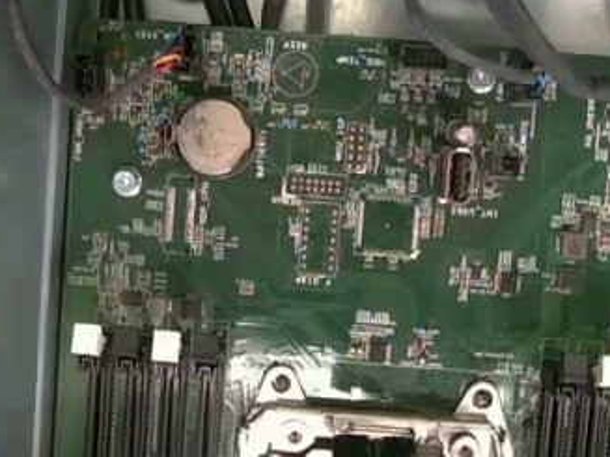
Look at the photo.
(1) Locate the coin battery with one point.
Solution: (211, 131)
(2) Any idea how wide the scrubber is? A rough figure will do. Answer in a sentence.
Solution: This photo doesn't show any scrubber.
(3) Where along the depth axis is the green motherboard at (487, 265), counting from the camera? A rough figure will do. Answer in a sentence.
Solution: Its depth is about 20 cm.
